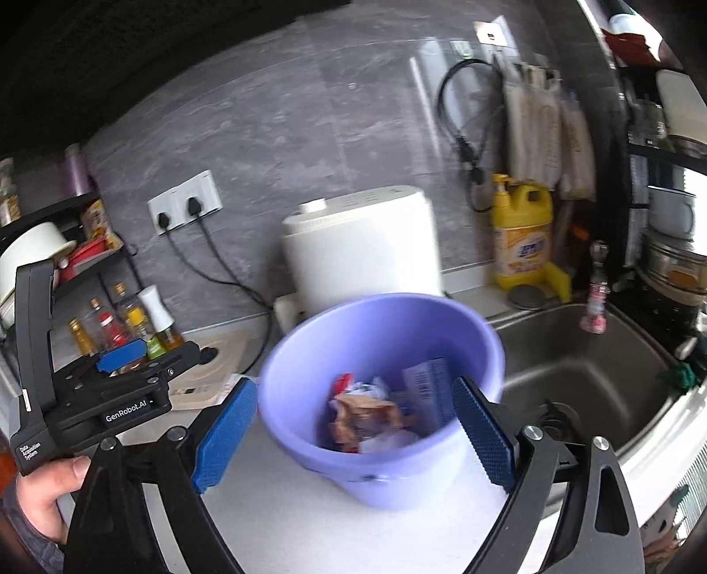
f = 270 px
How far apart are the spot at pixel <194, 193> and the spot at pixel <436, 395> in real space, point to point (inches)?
21.5
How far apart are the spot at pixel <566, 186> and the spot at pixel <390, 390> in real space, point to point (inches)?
21.0
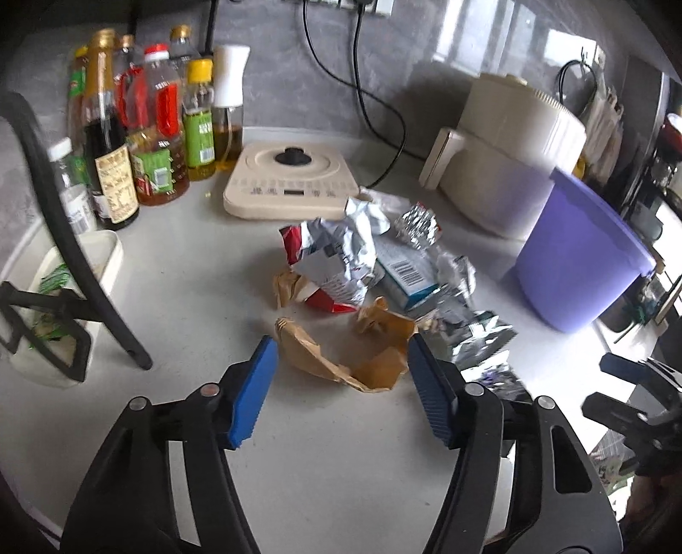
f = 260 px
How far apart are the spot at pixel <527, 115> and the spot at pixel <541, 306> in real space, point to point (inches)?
10.2
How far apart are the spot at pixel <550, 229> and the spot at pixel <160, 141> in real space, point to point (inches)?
19.0
